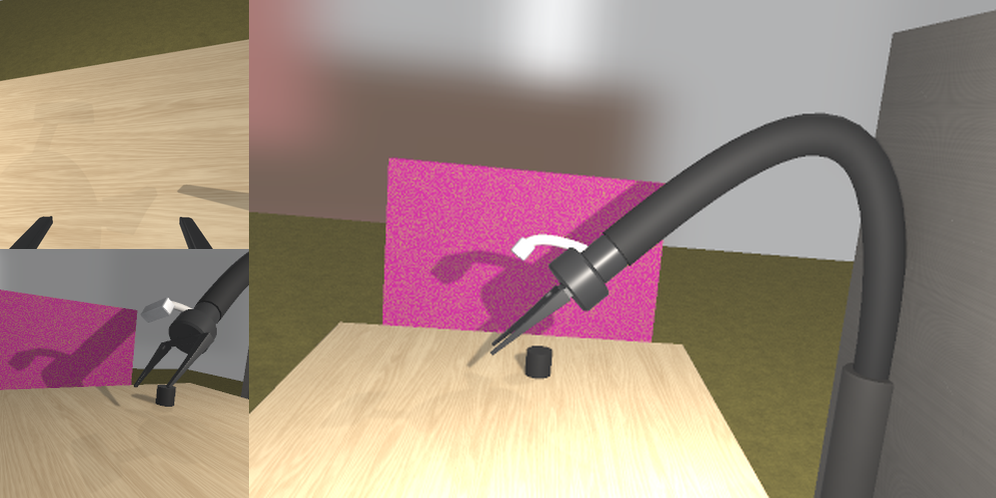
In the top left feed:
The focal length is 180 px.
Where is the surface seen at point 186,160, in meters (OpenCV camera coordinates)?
(0.059, 0.034, 0.165)

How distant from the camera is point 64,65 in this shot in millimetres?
1659

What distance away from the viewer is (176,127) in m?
0.19

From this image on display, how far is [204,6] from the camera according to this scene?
67.51 inches

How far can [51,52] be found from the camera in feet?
6.19

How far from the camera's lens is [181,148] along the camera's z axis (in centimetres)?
17.4

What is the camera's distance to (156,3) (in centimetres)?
203.9

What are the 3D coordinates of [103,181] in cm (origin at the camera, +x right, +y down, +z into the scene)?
(-2.0, 5.6, 17.3)

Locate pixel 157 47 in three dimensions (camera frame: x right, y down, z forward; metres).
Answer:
(0.275, -0.624, 1.466)

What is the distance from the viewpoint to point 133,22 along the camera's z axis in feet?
6.13

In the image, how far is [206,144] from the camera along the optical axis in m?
0.17

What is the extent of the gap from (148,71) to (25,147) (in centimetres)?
19.5

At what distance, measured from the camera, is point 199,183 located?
149 millimetres
